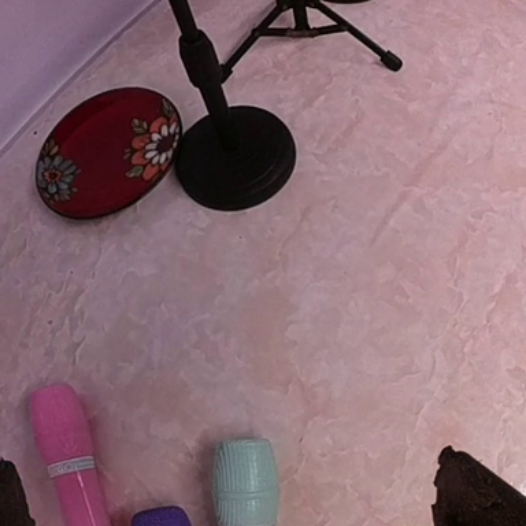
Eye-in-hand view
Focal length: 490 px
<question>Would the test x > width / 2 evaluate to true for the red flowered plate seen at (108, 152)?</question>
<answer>no</answer>
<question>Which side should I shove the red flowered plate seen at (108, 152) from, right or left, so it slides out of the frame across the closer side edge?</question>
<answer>right</answer>
